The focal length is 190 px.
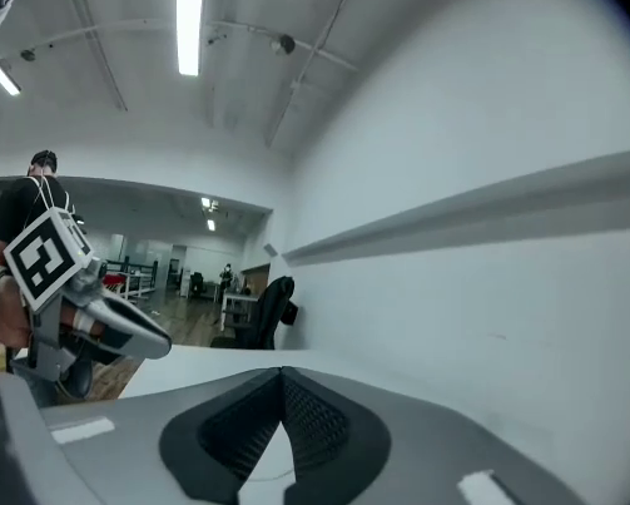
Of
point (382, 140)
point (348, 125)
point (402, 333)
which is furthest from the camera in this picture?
point (348, 125)

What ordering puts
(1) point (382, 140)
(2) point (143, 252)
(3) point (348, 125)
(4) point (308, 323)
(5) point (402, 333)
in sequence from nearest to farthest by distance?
(5) point (402, 333)
(1) point (382, 140)
(3) point (348, 125)
(4) point (308, 323)
(2) point (143, 252)

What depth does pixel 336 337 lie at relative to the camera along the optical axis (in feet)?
4.429

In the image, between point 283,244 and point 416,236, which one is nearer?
point 416,236

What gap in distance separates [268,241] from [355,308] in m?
1.670

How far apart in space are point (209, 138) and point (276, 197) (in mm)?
1303

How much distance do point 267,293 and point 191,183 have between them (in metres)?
1.769

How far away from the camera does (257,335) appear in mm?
1419

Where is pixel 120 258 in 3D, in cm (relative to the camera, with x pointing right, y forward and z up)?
(-526.7, 357.3, -0.3)

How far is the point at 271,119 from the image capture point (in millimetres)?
2320

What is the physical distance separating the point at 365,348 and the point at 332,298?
0.527 m

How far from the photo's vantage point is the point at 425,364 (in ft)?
2.392

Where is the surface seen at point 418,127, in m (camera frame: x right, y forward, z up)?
(0.544, 0.848, 0.650)

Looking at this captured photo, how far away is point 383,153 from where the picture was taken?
3.520 feet

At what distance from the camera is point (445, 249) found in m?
0.812

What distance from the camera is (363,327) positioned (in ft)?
3.742

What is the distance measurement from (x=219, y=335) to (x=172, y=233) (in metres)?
3.456

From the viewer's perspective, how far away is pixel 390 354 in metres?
0.910

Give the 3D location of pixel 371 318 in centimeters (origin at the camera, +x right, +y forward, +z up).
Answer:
(35.7, 111.0, -40.4)

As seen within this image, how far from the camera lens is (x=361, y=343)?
1118 mm

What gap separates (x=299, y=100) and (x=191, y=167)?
5.228 ft

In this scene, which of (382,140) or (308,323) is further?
(308,323)

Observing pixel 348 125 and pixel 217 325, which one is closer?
pixel 348 125
